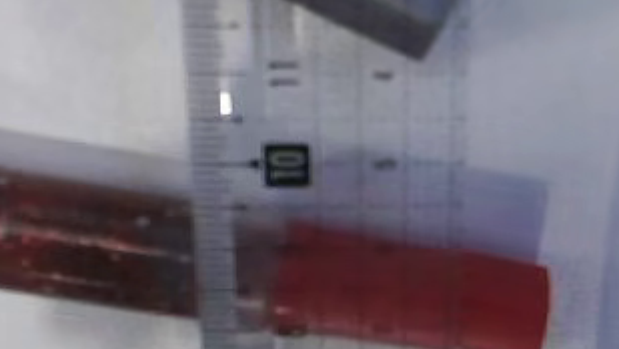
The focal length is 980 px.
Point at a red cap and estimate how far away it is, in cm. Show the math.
Pixel: (407, 299)
Endpoints: (275, 276), (549, 307)
Apparent size = sqrt((549 - 275)^2 + (307 - 276)^2) = 276 px
True size: about 3.3 cm
Depth = focal length * true size / apparent size = 980 * 3.3 / 276 = 11.7 cm
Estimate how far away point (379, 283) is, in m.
0.118
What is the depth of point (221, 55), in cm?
11.0
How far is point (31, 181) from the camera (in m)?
0.120
